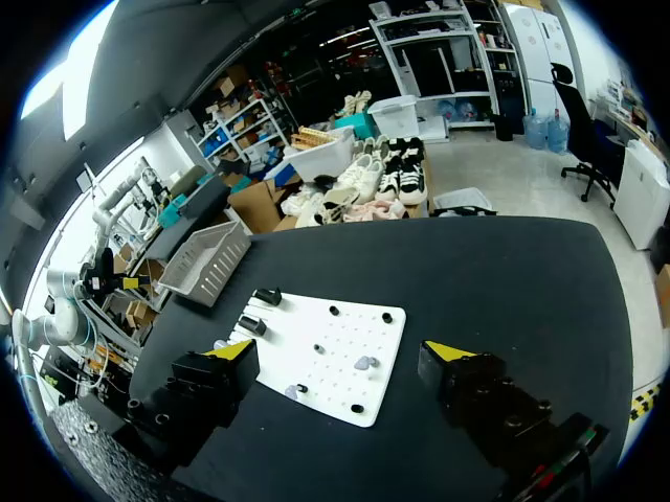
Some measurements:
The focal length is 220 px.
Input: Compared with the surface at (x=391, y=103), is the surface at (x=297, y=76) farther from the camera? Answer yes or no.
Output: yes
Input: Compute the norm of the vector from the surface at (x=162, y=205) to the surface at (x=263, y=168). Tell me briefly.
Output: Roughly 1.78 meters.
Input: What depth does the camera see the surface at (x=221, y=270) at? Tell me briefly.
Output: Approximately 0.50 meters.
Input: Give the depth of the surface at (x=263, y=168) relative to the camera. Tell me briefly.
Output: 3.23 meters from the camera.
Input: What is the true 3D distance from the surface at (x=391, y=103) to the surface at (x=297, y=76)? Tell me briefly.
Output: Best guess: 2.91 meters.
